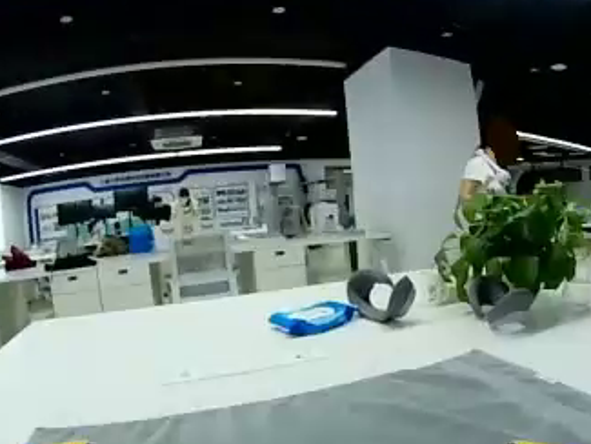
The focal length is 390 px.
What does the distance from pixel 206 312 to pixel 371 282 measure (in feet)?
1.49

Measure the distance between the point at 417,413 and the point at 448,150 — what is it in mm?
3688

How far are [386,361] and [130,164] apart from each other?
6022 mm

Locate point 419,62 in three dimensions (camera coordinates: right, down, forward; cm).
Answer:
(125.2, -169.7, 364.0)

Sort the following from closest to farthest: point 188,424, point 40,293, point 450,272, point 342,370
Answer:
point 188,424 < point 342,370 < point 450,272 < point 40,293

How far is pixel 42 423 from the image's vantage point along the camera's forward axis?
0.40m

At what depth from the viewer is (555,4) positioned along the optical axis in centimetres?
245.3

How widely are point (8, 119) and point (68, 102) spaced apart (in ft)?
3.38

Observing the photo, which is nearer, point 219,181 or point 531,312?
point 531,312

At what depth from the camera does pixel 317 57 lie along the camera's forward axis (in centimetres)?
405.4

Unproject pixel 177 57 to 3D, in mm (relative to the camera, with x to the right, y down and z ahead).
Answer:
(-1267, -1793, 3742)

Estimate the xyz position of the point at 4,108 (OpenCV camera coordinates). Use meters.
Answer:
(-3.838, -1.653, 3.862)

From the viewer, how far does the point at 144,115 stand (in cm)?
514.5

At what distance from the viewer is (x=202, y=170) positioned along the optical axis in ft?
19.34

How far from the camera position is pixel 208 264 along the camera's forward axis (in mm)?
2876

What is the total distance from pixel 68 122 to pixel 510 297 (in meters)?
5.84

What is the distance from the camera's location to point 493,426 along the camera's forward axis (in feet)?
1.14

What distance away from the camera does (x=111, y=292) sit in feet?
8.37

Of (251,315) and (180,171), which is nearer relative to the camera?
(251,315)

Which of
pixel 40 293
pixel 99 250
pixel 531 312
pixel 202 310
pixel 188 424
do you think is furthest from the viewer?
pixel 99 250

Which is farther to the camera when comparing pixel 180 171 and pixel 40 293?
pixel 180 171

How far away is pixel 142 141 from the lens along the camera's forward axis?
226.88 inches

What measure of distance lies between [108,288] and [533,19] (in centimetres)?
434.4
